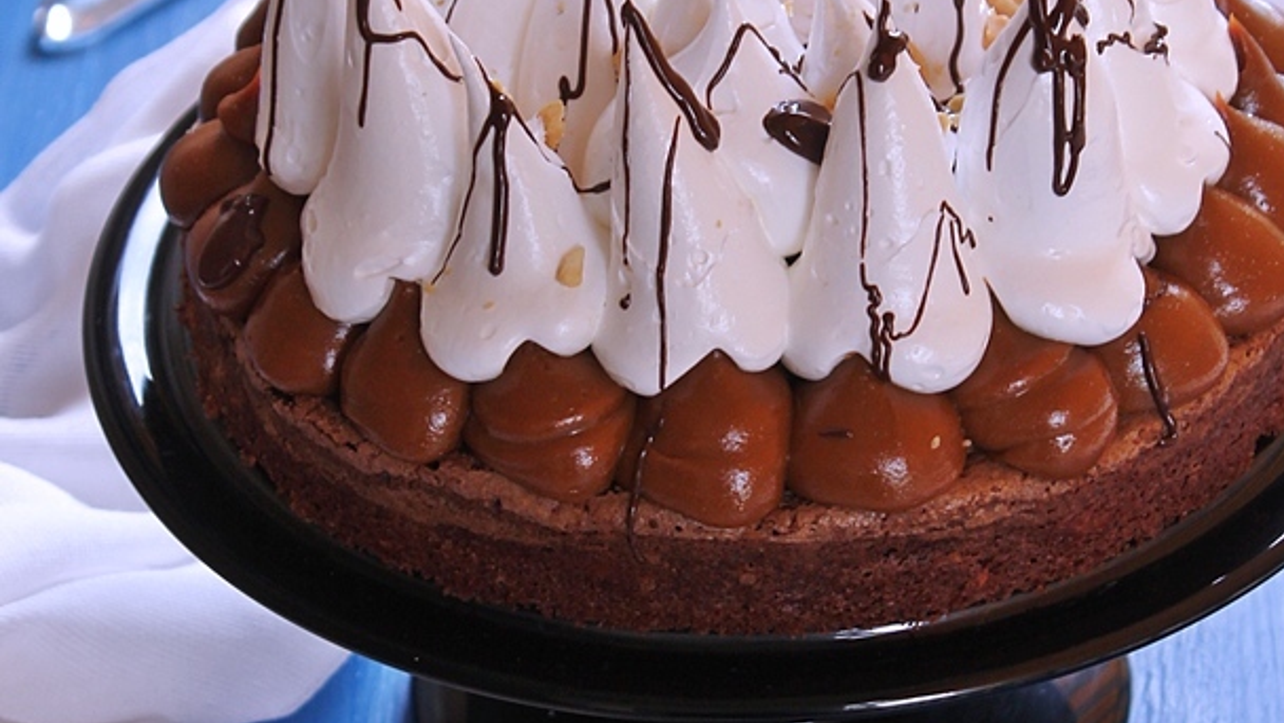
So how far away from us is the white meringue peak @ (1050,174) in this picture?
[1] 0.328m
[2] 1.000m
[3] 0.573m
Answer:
3
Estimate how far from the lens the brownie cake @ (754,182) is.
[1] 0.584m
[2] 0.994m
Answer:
1
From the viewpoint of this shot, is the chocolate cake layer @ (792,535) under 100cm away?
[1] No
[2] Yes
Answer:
2
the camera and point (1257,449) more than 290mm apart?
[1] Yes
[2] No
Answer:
1
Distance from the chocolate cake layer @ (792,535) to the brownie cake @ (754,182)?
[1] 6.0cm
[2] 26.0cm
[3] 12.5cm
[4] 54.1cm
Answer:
1
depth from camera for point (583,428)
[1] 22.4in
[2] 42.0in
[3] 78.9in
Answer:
1
